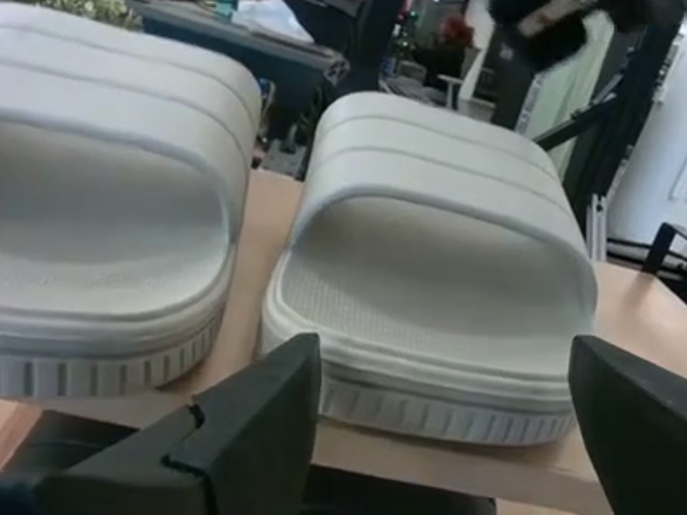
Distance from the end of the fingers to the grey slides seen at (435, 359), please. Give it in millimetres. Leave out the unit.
40

